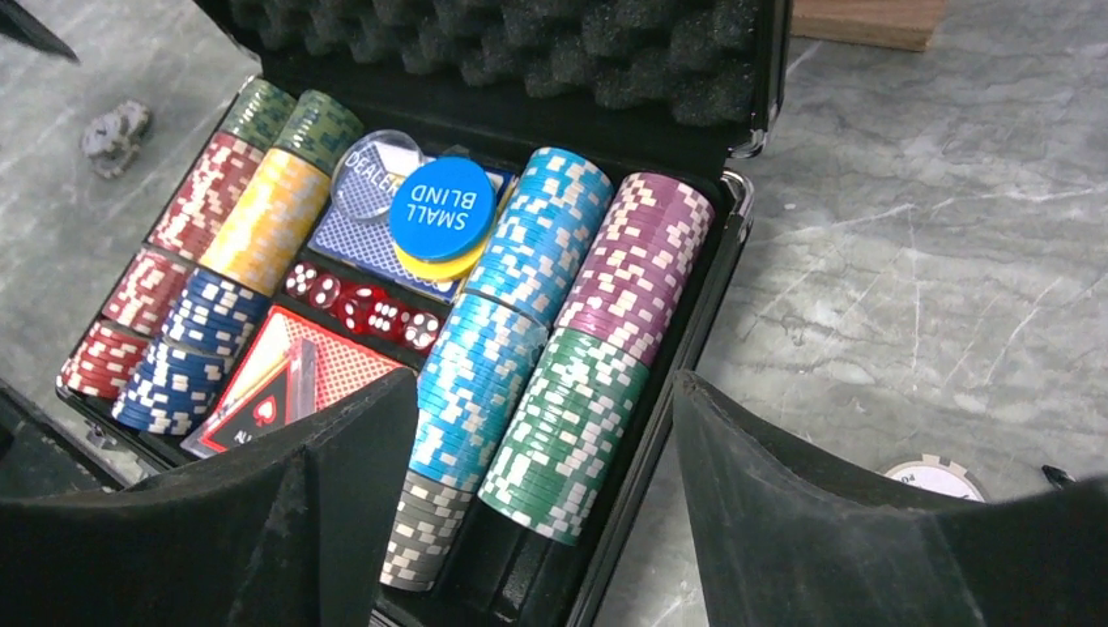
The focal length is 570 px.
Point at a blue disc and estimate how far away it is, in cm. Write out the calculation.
Pixel: (444, 205)
Endpoints: (393, 234), (491, 185)
Span in the image = √((491 − 393)² + (234 − 185)²) = 110 px
True span ≈ 4.9 cm
Depth = focal length × true span ÷ span in the image = 570 × 4.9 ÷ 110 = 25.4 cm
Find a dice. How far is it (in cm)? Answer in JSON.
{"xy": [421, 329], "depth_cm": 24.5}
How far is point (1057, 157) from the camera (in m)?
0.220
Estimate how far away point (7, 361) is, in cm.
36.0
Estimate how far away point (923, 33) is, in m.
0.242
